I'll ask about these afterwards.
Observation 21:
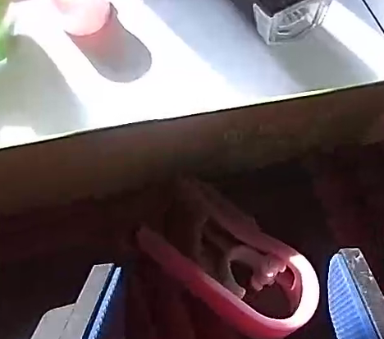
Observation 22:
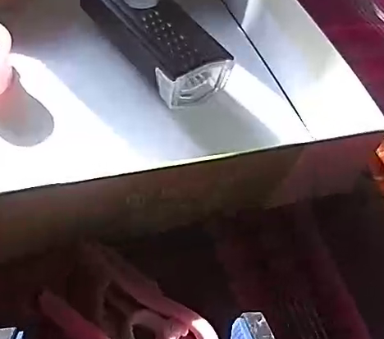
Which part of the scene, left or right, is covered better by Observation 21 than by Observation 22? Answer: left
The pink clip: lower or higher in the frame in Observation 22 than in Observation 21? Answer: lower
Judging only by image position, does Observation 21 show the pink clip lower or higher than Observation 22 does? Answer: higher
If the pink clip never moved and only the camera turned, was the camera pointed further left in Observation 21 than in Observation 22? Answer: yes
